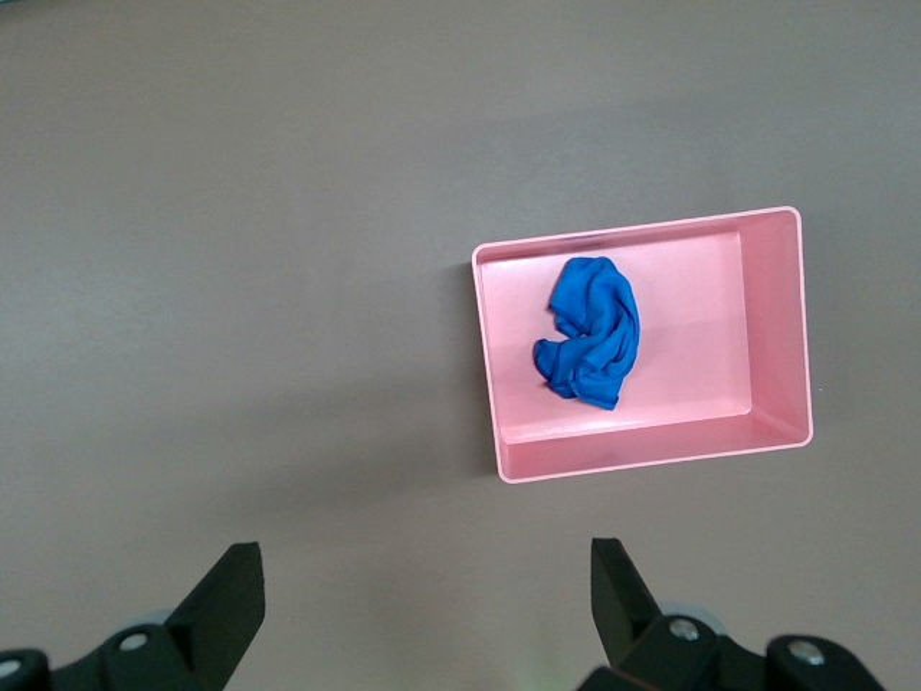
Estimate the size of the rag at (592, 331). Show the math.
Real size ≈ 15.6 cm
Edges: (569, 398), (615, 266)
Size in the image = √((615 − 569)² + (398 − 266)²) = 140 px
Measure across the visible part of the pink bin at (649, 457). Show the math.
Real size ≈ 33.4 cm
Edges: (485, 365), (805, 325)
Size in the image = √((805 − 485)² + (365 − 325)²) = 322 px
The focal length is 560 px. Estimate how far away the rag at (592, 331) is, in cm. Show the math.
Distance = focal length × real size / size in the image = 560 × 15.6 / 140 = 62.4 cm
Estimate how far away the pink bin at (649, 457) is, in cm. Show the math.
Distance = focal length × real size / size in the image = 560 × 33.4 / 322 = 58.1 cm
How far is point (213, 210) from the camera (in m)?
0.621
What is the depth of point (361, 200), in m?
0.620
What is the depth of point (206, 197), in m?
0.619
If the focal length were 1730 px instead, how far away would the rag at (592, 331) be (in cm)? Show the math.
Distance = focal length × real size / size in the image = 1730 × 15.6 / 140 = 192.8 cm
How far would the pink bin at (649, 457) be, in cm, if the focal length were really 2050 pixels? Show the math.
Distance = focal length × real size / size in the image = 2050 × 33.4 / 322 = 212.6 cm
